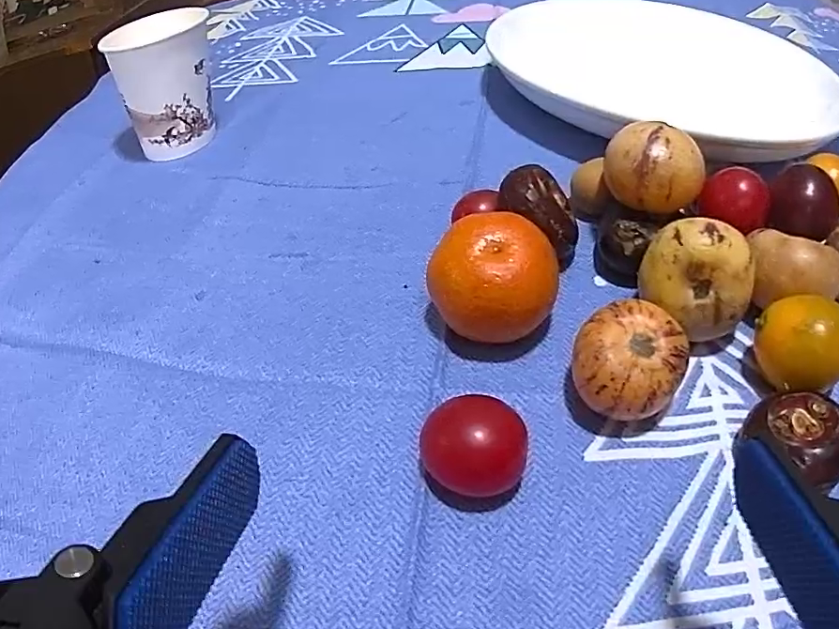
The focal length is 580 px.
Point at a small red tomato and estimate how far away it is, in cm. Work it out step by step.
Position in the image: (473, 446)
Endpoints: (419, 448), (528, 448)
Apparent size = 528 - 419 = 109 px
Actual size ≈ 3.1 cm
Depth = focal length · actual size / apparent size = 580 · 3.1 / 109 = 16.5 cm
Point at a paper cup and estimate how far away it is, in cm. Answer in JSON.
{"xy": [161, 84], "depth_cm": 28.6}
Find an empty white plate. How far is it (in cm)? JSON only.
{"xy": [673, 75], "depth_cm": 39.6}
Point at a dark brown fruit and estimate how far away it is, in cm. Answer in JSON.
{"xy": [801, 437], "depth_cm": 15.6}
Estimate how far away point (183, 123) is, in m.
0.312
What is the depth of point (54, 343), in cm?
20.2
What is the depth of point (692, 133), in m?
0.266
